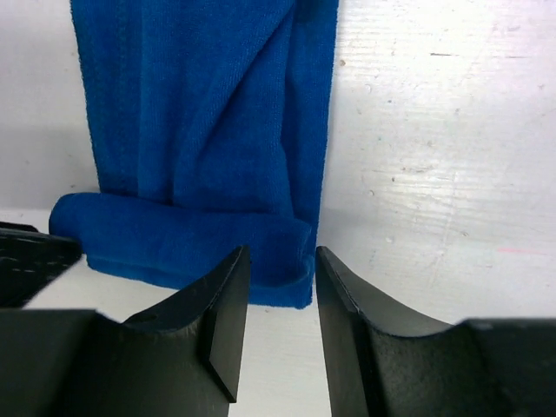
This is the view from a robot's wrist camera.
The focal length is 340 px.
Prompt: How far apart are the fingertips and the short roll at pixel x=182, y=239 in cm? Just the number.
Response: 6.3

